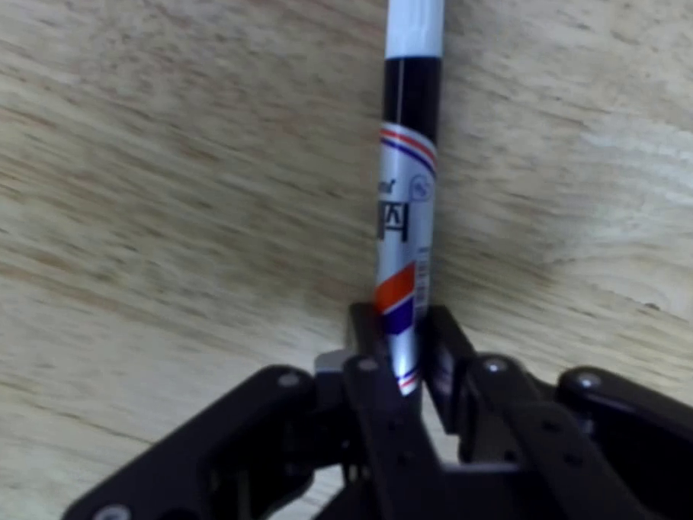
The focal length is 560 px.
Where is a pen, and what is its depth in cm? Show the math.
Location: (412, 226)
Opposite edges: (378, 195), (434, 198)
Size in pixels = sqrt((434 - 378)**2 + (198 - 195)**2) = 56 px
Physical size ~ 1.5 cm
Distance = focal length * physical size / size in pixels = 560 * 1.5 / 56 = 15.0 cm
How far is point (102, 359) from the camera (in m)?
0.17
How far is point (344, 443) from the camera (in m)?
0.12
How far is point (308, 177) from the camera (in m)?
0.16
